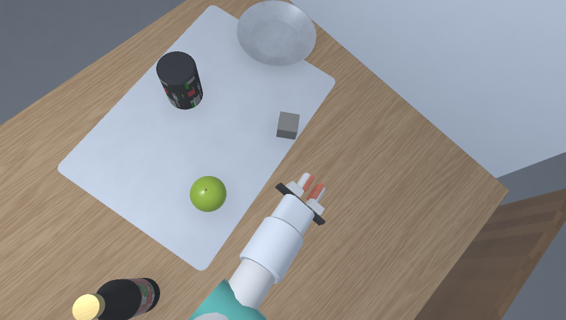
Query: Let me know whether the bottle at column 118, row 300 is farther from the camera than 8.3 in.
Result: yes
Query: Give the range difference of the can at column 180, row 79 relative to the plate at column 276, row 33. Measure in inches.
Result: -7.1
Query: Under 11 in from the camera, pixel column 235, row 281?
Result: no
